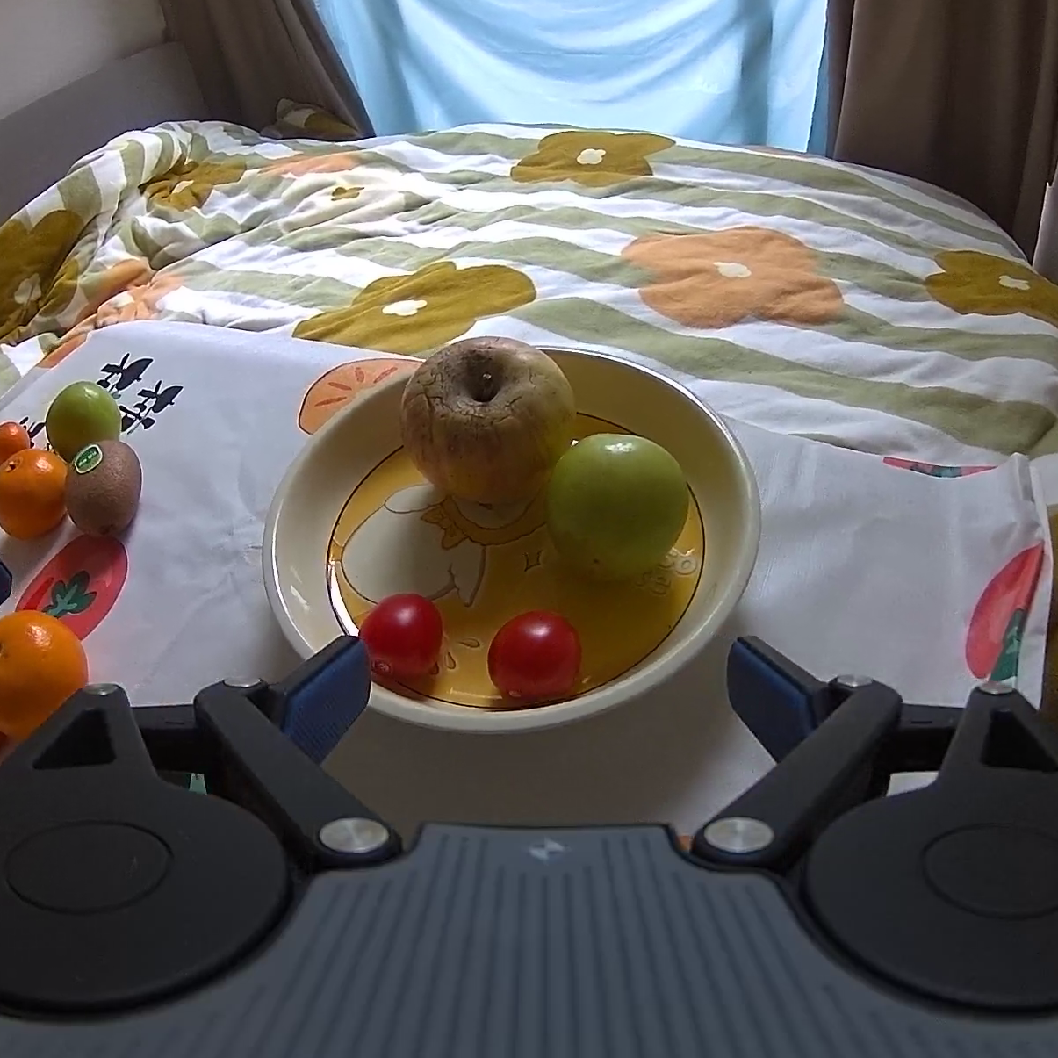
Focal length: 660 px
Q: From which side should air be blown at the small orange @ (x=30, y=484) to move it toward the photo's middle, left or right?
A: left
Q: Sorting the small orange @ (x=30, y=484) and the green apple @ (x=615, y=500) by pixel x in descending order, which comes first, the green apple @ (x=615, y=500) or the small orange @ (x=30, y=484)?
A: the green apple
